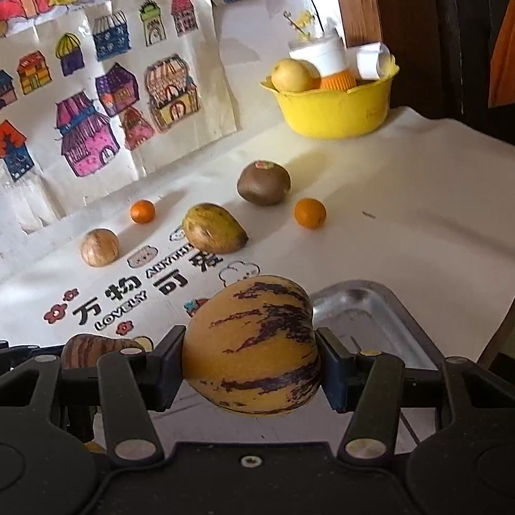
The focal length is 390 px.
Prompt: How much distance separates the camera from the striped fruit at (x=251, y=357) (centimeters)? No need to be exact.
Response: 11 centimeters.

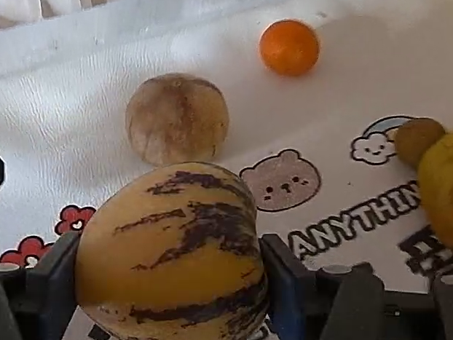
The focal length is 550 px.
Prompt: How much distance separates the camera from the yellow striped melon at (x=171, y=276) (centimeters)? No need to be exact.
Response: 11 centimeters.

